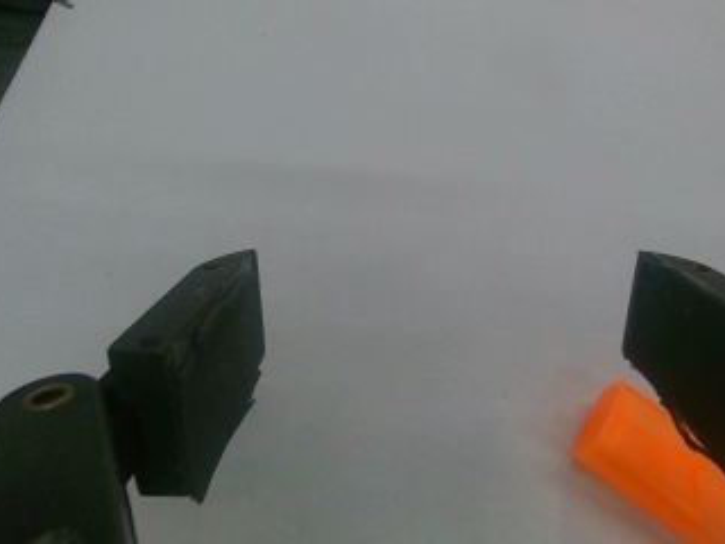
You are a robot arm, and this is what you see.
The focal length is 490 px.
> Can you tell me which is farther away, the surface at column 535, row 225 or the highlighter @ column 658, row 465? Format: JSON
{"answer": "surface at column 535, row 225"}
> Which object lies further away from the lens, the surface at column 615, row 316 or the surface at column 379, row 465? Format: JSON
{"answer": "surface at column 615, row 316"}
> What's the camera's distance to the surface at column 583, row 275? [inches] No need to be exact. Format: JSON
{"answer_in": 6}
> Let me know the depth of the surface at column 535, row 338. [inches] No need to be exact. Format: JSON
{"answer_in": 6}
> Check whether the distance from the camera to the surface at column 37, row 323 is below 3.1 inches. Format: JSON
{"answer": false}
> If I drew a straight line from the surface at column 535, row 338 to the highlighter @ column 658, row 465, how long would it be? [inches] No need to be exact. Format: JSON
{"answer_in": 2}
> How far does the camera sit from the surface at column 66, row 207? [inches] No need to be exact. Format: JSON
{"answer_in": 6}
